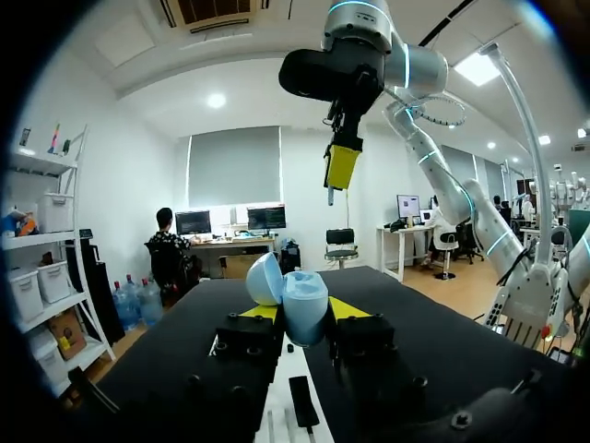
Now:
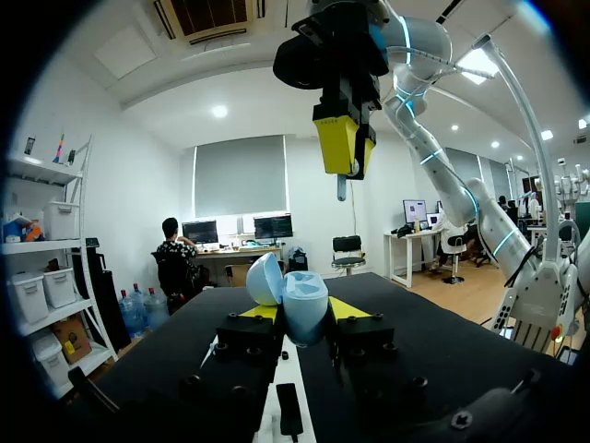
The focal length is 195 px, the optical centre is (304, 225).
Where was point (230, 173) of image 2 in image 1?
[225, 163]
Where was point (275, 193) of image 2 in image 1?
[269, 184]
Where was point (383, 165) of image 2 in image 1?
[378, 160]
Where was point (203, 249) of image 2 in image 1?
[196, 239]
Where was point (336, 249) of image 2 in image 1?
[329, 242]
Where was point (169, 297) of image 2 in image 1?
[162, 288]
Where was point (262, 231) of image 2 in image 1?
[255, 221]
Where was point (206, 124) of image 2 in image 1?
[203, 113]
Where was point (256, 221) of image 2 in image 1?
[250, 211]
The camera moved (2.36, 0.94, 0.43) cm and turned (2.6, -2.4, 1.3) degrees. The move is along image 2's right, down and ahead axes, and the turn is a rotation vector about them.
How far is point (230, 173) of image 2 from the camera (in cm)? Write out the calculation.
Same point in image 1: (225, 163)
Lens distortion: too large to triangulate
Depth by eye ≈ 285.8 cm
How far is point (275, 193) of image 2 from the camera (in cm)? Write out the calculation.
Same point in image 1: (269, 184)
Lens distortion: small
Corrected for the turn = (269, 184) rotated by (-2.6, 2.4, -1.3) degrees = (277, 194)
Shift in x = 277 − 275 = 2 px, too small to triangulate
Depth by eye ≈ 290.7 cm
